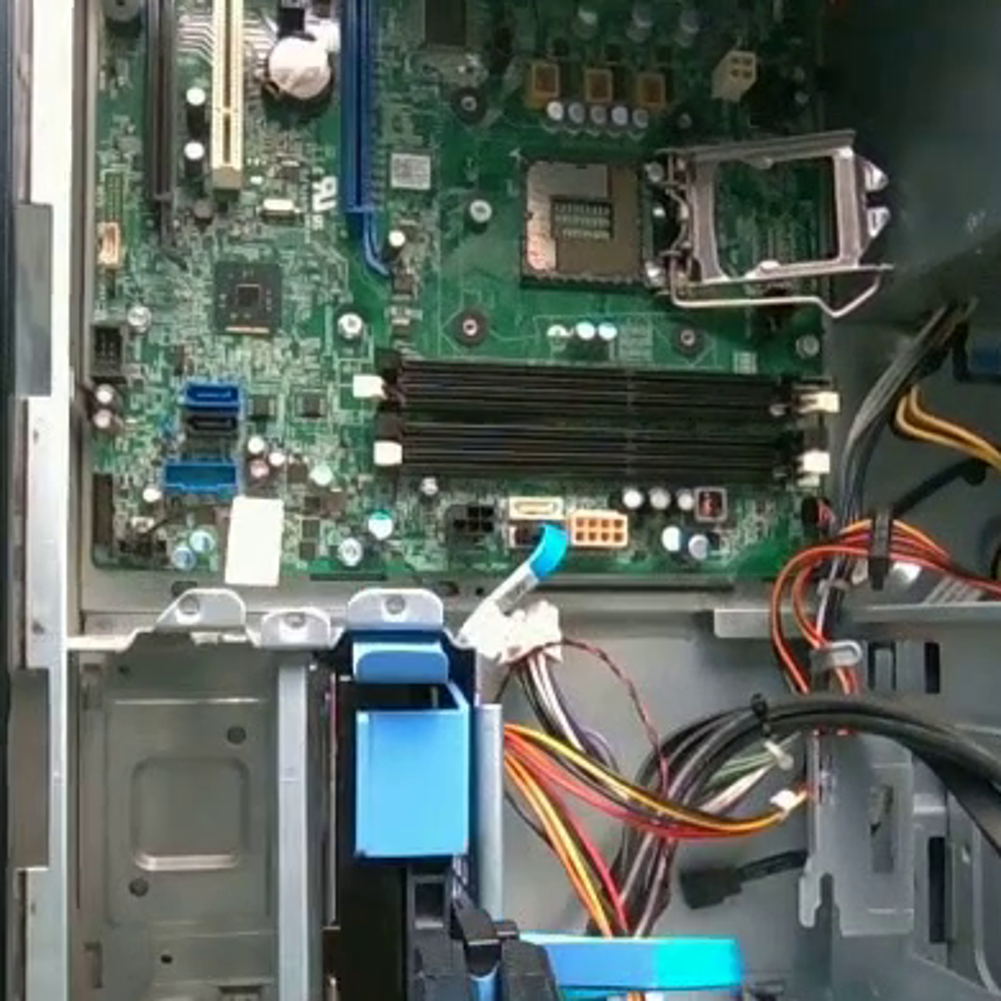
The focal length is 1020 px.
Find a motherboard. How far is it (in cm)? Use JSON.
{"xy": [408, 203], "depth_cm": 32.6}
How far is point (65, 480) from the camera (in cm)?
16.6
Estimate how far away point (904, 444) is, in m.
0.356
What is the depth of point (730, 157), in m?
0.332
